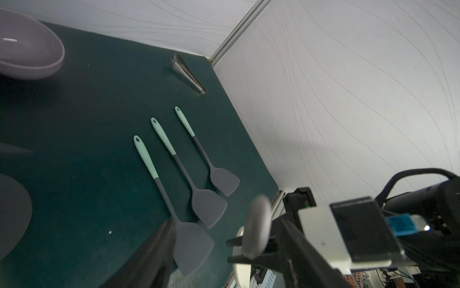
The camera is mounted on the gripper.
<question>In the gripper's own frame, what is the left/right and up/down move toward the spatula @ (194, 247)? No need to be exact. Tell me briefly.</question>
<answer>Roughly 8 centimeters left and 29 centimeters down.</answer>
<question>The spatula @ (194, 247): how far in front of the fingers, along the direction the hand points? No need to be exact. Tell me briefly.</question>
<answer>Roughly 16 centimeters.</answer>
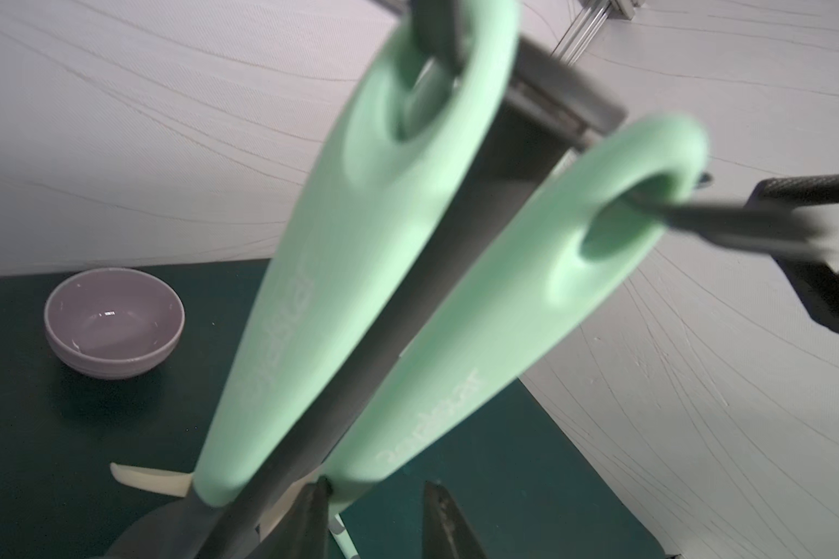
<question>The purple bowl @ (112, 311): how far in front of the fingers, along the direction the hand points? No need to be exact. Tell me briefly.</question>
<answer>Roughly 28 centimeters.</answer>
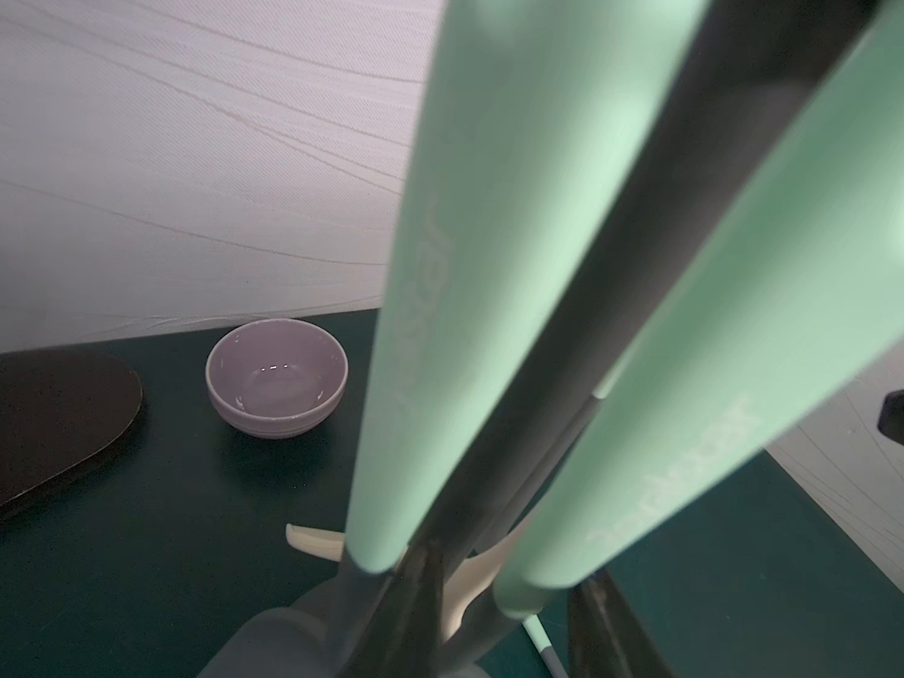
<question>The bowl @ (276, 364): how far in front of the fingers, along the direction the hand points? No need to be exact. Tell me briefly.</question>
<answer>Roughly 29 centimeters.</answer>
